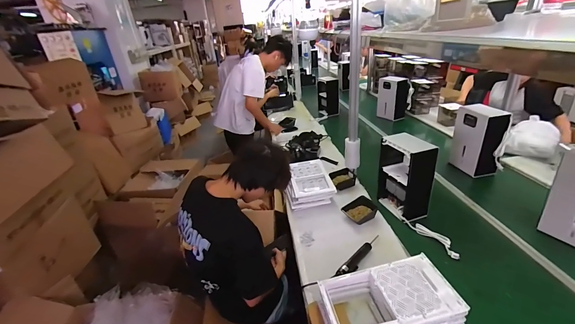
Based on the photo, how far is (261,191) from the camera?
109.8 centimetres

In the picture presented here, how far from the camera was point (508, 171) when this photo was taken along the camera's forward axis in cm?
149.5

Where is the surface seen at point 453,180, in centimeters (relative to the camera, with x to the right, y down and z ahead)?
(103.5, 11.3, 173.3)

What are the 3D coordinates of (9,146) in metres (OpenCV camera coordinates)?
(-1.195, -0.068, 1.194)

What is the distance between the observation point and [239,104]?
2078mm

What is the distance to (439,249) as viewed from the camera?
3.589 ft

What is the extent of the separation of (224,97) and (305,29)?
749 mm

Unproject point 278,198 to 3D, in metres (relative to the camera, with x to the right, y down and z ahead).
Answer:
(-0.051, 0.213, 1.618)

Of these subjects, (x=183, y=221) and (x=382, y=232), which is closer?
(x=183, y=221)

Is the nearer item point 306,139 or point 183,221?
point 183,221

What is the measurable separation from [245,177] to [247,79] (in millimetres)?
1166

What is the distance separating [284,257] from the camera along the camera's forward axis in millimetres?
1348

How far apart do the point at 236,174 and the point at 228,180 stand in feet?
0.125

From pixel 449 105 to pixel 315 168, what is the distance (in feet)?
4.689

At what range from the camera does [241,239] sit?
134.7 centimetres

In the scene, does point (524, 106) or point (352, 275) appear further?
point (524, 106)

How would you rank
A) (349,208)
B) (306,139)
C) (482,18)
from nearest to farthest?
(482,18), (349,208), (306,139)

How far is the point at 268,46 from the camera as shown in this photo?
2.119 metres

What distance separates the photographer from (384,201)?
1.449 m

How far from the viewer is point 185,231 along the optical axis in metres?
1.035

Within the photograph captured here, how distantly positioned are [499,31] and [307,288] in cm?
155.3

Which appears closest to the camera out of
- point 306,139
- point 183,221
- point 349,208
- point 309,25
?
point 183,221

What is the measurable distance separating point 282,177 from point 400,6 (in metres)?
0.790
